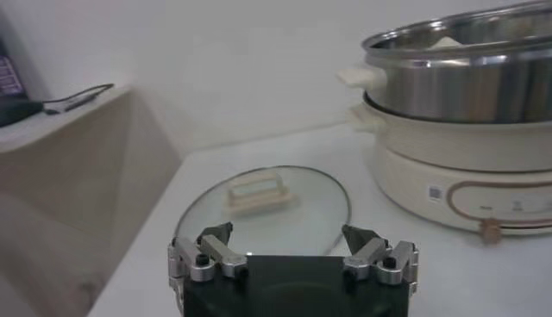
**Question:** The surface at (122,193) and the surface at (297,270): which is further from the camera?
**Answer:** The surface at (122,193).

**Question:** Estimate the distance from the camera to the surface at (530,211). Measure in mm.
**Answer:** About 297 millimeters.

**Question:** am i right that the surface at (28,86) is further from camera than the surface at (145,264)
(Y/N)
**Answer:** Y.

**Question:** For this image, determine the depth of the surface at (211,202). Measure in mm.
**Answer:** About 510 millimeters.

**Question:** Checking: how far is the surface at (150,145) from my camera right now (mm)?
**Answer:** About 744 millimeters.

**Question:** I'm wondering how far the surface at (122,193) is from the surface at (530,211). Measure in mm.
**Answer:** About 875 millimeters.

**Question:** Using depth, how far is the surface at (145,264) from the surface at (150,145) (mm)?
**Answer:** About 411 millimeters.

